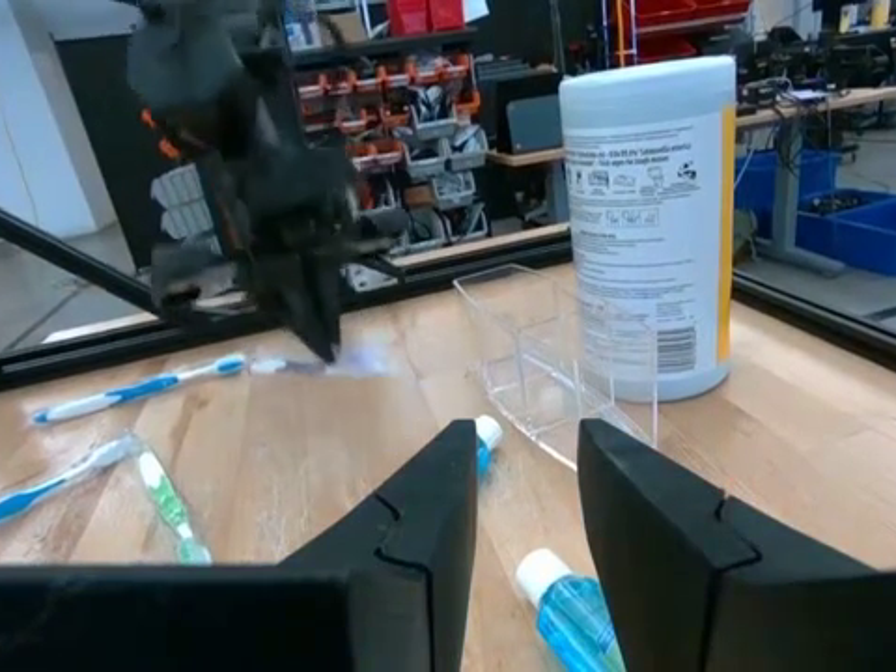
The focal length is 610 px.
* **the white cap at (542, 570) left or right of hand:** right
* **distance camera to the white cap at (542, 570) (cm):** 27
